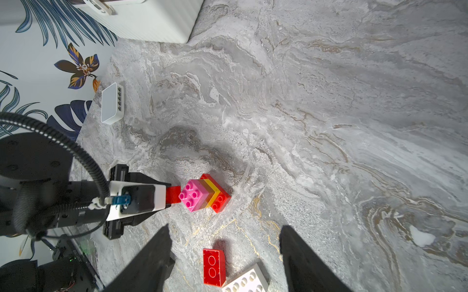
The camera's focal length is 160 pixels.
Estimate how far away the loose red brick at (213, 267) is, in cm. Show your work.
Actual size ≈ 3.7 cm
Edges: (203, 268), (225, 267)
Size in the image = sqrt((225 - 203)^2 + (268 - 267)^2) = 22 px
Distance from the camera = focal length * actual size / size in the image = 160 * 3.7 / 22 = 26.9 cm
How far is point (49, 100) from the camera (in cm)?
51.3
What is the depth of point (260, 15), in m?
0.340
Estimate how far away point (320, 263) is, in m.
0.067
